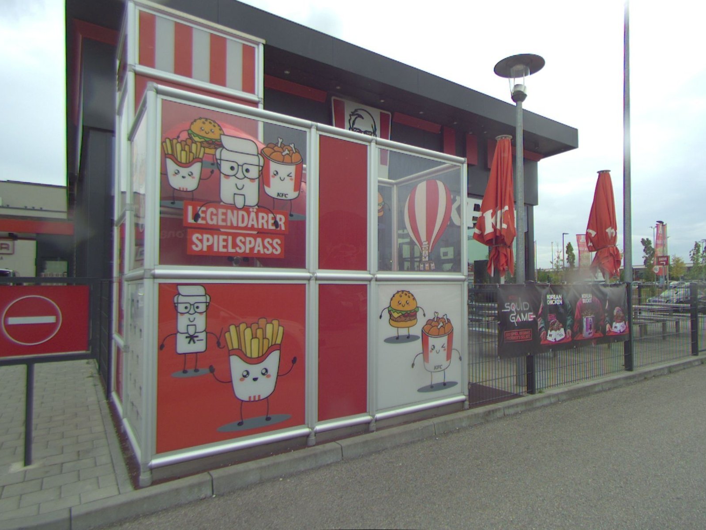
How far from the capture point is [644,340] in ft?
29.1

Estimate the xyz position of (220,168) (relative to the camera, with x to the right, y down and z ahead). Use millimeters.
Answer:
(-971, -678, 3247)

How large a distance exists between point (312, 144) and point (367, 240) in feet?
3.00

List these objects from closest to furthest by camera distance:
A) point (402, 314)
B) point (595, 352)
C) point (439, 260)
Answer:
point (402, 314), point (439, 260), point (595, 352)

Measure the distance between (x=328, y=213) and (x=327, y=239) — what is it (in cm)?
21

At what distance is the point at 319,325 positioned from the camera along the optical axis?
11.9 ft

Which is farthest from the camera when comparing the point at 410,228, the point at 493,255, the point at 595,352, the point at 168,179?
the point at 493,255

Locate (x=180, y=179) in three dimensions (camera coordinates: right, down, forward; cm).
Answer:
(-120, -57, 310)

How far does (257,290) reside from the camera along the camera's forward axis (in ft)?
11.0

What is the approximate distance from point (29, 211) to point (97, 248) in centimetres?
3426

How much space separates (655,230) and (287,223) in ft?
130

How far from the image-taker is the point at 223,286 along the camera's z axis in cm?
323

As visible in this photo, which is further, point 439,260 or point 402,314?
point 439,260

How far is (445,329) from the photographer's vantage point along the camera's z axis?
443cm

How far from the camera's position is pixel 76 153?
10498 mm

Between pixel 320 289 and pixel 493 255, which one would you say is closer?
pixel 320 289

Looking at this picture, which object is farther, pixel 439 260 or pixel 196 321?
pixel 439 260

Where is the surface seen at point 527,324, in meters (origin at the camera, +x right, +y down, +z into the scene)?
(2.04, 0.67, 4.99)

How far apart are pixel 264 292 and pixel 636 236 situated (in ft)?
164

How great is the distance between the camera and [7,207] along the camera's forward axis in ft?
115

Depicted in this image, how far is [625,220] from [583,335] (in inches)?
87.3

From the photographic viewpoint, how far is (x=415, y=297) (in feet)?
13.8

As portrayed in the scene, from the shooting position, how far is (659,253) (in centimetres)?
2966
